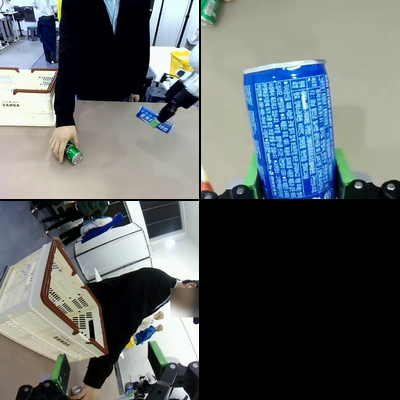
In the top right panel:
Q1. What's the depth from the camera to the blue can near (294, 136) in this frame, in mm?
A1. 105 millimetres

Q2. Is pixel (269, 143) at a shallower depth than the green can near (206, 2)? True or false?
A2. True

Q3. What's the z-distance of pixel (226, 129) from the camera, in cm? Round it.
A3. 34 centimetres

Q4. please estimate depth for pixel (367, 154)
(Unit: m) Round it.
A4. 0.27 metres

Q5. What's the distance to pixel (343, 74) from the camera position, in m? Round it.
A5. 0.29 metres

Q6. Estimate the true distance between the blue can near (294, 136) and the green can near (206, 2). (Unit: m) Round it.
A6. 0.32 metres

